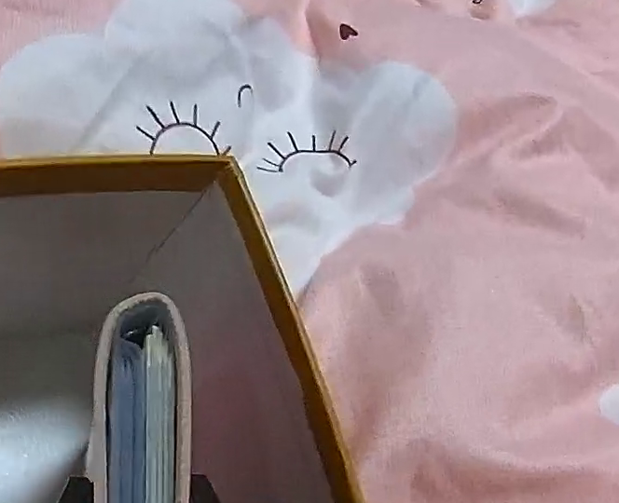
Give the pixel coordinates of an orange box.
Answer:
(314, 359)

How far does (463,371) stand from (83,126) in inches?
6.86

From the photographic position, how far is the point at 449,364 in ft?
0.809

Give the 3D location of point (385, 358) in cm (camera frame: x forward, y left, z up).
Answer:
(24.9, -2.8, -3.8)

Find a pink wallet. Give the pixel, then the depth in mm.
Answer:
(142,414), 129 mm

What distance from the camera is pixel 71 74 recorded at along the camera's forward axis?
265mm

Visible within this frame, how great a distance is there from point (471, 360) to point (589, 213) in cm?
12.5

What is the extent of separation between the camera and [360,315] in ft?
0.870

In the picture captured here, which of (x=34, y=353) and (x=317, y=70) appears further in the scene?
(x=317, y=70)

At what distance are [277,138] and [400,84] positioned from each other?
7.4cm

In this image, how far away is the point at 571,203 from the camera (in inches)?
12.94

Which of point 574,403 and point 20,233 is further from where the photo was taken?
point 574,403

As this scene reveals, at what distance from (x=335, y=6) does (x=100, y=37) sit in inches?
6.94

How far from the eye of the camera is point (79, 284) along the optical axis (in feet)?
0.683

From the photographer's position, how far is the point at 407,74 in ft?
1.209

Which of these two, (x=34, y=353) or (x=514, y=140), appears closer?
(x=34, y=353)

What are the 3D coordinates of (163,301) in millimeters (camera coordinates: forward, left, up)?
(138, 29, -10)

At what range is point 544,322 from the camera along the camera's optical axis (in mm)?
274

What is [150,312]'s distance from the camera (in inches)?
5.44
